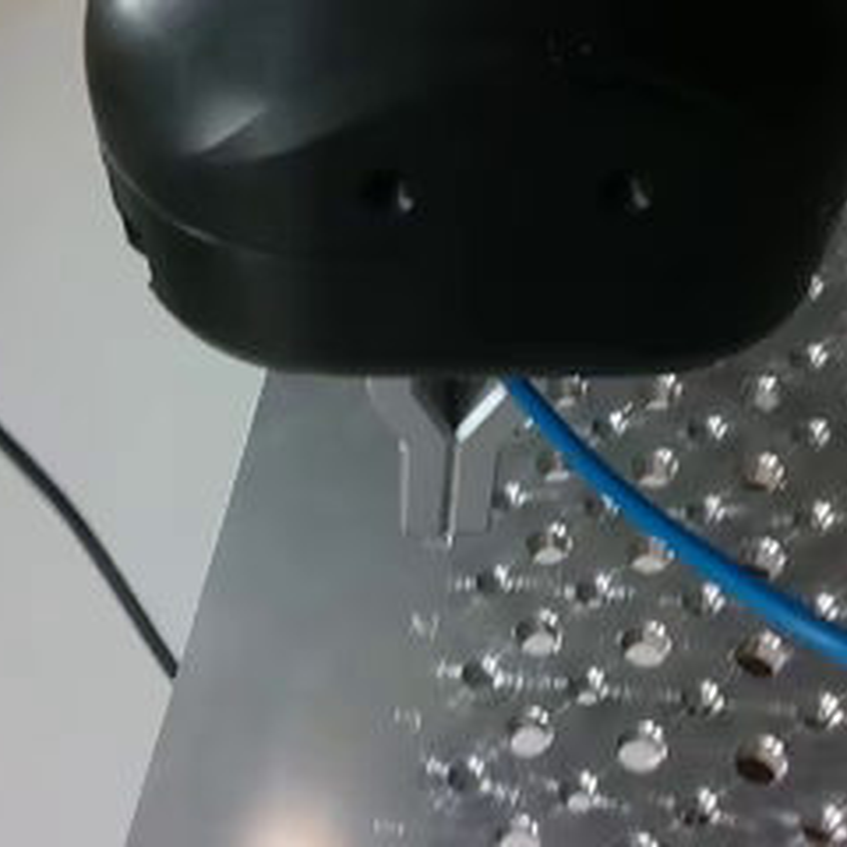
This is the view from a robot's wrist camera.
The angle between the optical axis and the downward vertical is 36 deg.
